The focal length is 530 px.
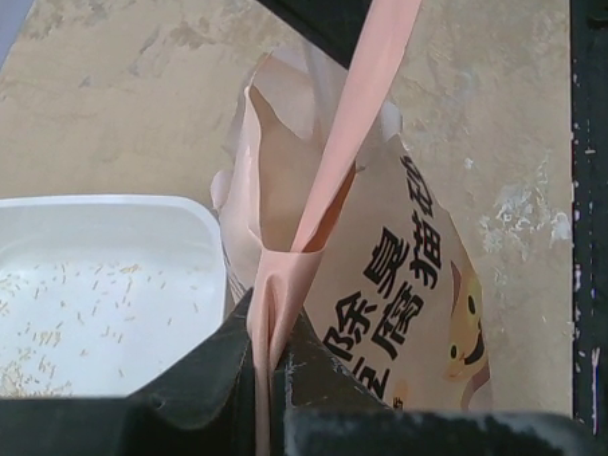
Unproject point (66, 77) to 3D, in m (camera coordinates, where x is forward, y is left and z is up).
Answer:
(0.648, 0.298, 0.189)

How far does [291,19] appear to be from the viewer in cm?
17.3

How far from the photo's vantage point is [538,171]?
0.377 meters

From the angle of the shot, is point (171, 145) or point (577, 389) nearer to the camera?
point (577, 389)

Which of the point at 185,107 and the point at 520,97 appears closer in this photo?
the point at 520,97

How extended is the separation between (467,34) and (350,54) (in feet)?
1.023

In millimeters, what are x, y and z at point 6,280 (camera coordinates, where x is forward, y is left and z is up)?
(531, 304, -54)

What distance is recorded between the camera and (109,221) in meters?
0.440

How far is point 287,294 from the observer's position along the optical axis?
0.096 m

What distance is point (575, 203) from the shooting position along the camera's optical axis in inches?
14.03

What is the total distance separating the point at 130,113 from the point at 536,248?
1.420 ft

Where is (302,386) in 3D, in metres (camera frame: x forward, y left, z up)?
(0.083, 0.000, -0.025)

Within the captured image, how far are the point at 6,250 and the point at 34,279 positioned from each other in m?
0.044

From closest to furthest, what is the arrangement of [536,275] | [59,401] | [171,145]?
[59,401]
[536,275]
[171,145]

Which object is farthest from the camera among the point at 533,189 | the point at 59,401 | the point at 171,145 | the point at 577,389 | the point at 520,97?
the point at 171,145

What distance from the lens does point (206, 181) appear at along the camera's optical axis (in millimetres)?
491

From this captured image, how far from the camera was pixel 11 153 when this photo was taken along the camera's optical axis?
0.626 metres

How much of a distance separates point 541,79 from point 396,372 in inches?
12.53

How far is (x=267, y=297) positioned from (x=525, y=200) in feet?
1.053

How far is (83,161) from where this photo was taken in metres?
0.569

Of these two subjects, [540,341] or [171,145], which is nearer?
[540,341]

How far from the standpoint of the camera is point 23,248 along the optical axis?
1.709ft
